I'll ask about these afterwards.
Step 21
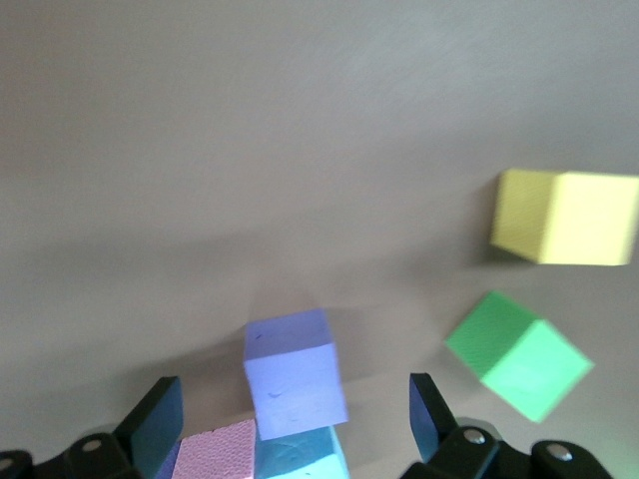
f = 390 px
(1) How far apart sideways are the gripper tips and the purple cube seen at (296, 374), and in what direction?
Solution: left: 0.5 cm
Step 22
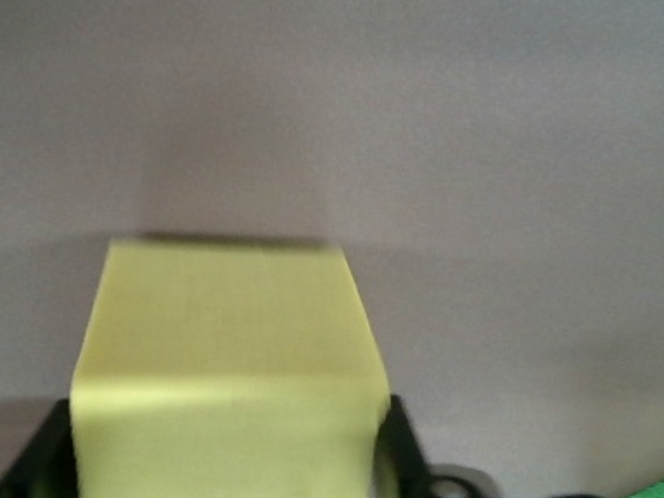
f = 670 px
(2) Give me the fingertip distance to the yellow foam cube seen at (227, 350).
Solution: ~3.5 cm
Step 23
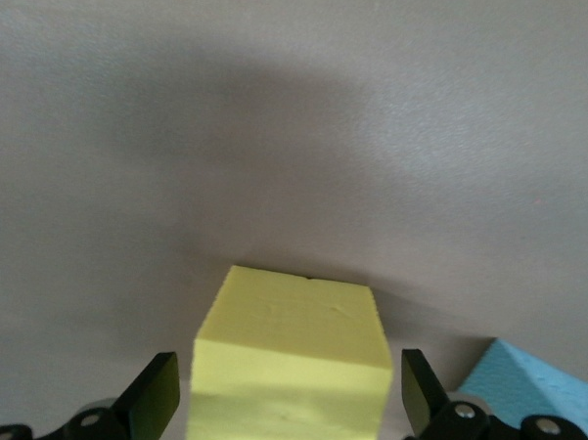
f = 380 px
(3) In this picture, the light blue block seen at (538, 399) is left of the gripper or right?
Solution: right
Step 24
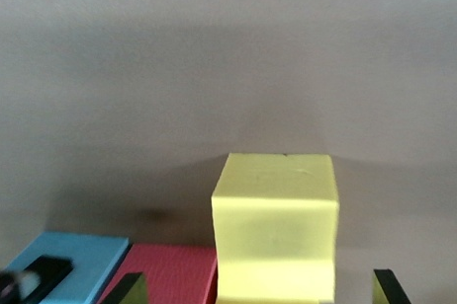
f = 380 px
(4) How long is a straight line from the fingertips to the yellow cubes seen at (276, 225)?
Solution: ~2.8 cm
